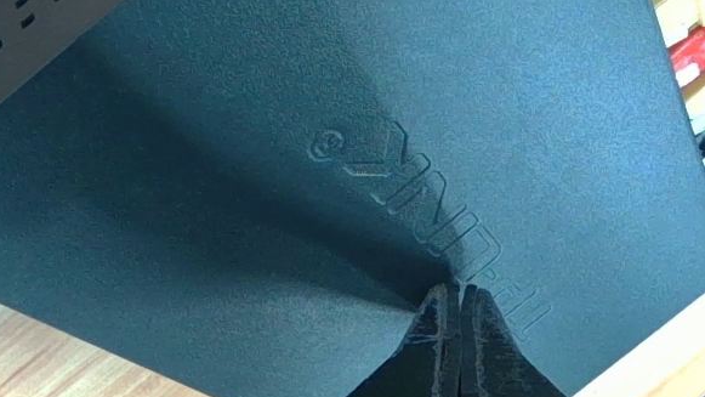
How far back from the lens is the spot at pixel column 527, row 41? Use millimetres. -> 116
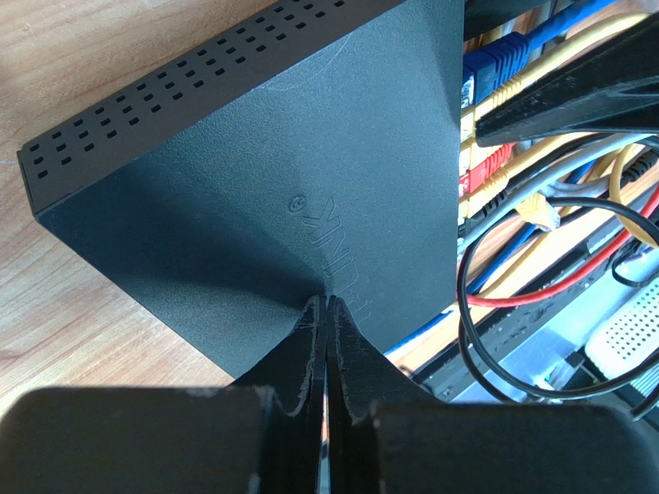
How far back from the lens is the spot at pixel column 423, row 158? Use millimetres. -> 129
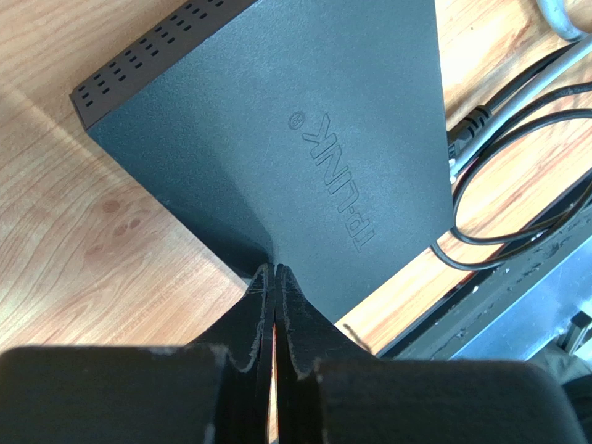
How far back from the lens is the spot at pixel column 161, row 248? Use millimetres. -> 151
